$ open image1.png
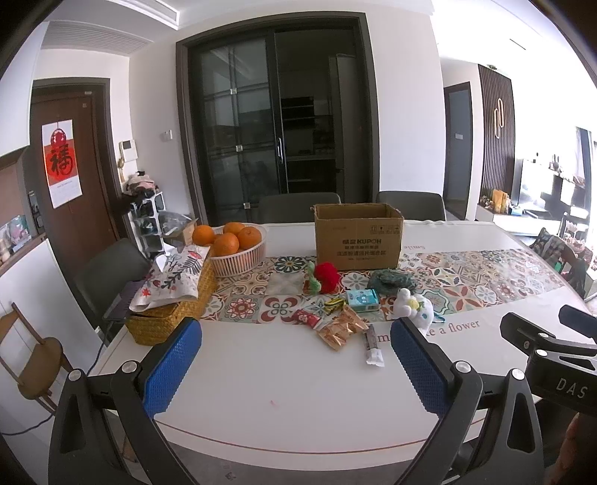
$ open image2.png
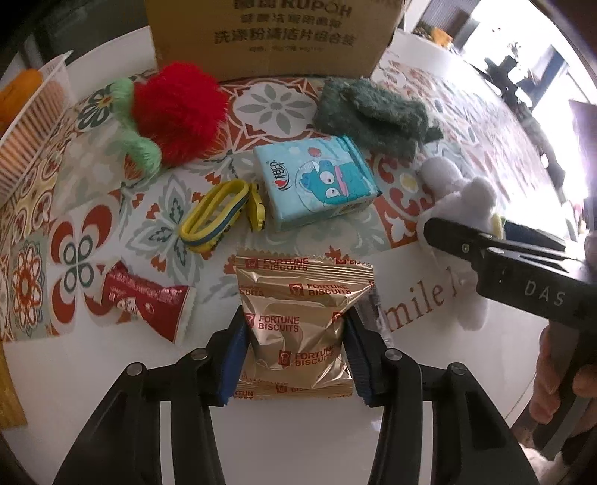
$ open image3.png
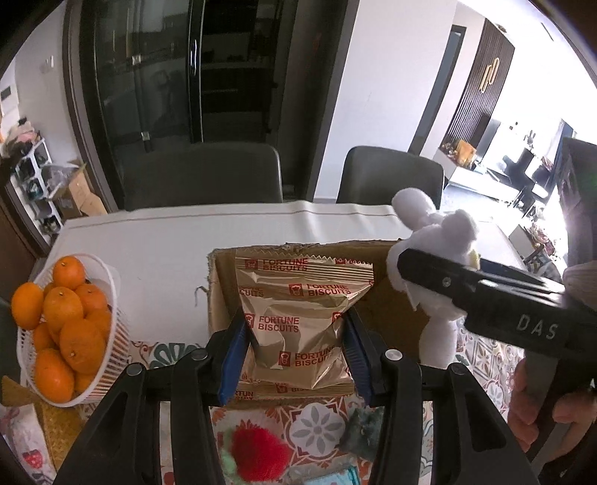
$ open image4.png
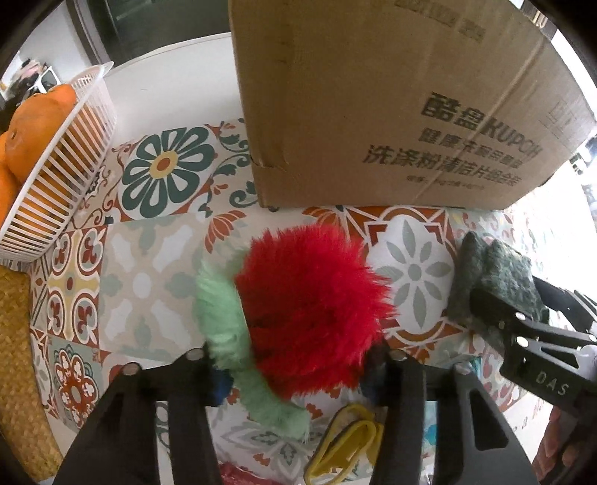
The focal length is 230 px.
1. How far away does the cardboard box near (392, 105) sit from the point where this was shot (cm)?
6.6 centimeters
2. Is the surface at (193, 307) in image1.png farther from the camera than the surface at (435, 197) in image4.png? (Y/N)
Y
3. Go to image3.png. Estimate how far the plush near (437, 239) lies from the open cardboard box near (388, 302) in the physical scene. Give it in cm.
21.3 centimeters
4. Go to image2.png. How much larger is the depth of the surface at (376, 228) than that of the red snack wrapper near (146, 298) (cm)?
5.5 centimeters
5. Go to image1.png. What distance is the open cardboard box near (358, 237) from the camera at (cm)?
57.8 centimeters
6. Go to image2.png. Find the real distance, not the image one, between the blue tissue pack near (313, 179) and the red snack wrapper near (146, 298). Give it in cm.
11.7 centimeters
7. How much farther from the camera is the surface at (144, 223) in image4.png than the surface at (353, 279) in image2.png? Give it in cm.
3.8 centimeters
